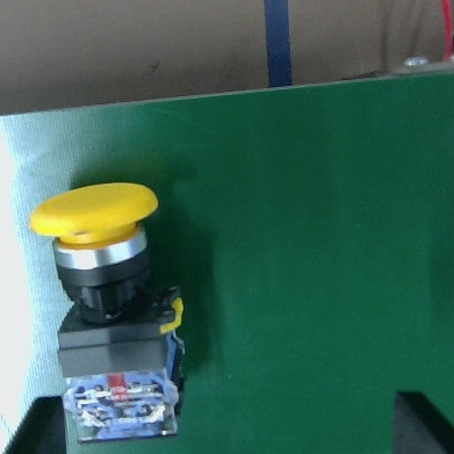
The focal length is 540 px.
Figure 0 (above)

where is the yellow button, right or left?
Left
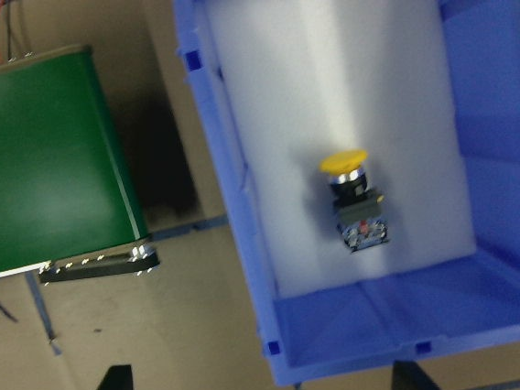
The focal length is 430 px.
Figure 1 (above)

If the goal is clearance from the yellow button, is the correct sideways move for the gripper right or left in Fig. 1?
Left
